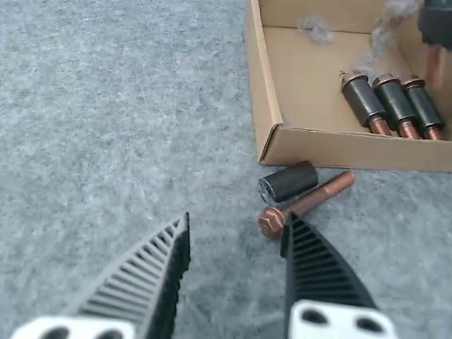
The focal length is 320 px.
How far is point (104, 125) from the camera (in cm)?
19.3
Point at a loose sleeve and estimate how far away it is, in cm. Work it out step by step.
Location: (288, 180)
Edge pixels: (260, 195), (315, 170)
Apparent size = √((315 − 260)² + (195 − 170)²) = 60 px
Actual size ≈ 3.5 cm
Depth = focal length × actual size ÷ apparent size = 320 × 3.5 ÷ 60 = 18.7 cm
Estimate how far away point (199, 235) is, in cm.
17.0
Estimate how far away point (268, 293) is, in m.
0.161
